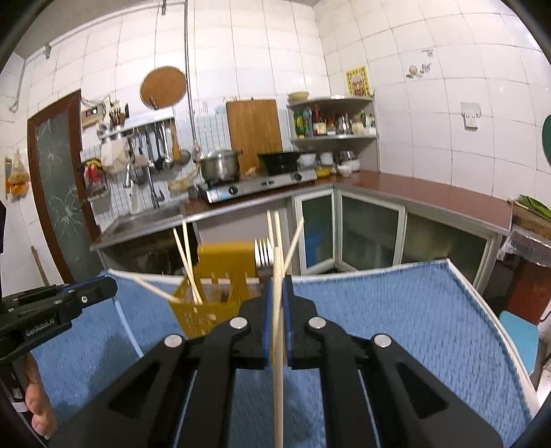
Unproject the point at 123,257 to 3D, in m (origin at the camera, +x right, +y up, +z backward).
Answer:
(-0.904, -0.185, -1.009)

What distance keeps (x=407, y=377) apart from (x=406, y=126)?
5.507 ft

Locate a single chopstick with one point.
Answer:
(277,396)

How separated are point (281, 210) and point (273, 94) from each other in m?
1.049

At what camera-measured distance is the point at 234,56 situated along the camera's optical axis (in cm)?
130.7

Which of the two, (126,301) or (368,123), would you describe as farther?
(368,123)

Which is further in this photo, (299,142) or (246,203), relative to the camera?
(299,142)

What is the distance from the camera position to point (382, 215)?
1059 millimetres

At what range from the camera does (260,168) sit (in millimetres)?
1631

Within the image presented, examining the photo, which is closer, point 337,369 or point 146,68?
point 337,369

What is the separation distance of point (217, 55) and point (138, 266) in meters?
1.768

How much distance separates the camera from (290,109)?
1660mm

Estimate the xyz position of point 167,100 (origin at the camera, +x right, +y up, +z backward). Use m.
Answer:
(-0.791, 0.920, -1.206)

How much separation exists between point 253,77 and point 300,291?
5.645 feet

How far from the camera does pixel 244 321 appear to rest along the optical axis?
8.1 cm

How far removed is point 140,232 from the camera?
90.6 cm

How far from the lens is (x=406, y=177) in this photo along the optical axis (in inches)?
51.32

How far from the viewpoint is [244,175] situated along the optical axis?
1.483 metres
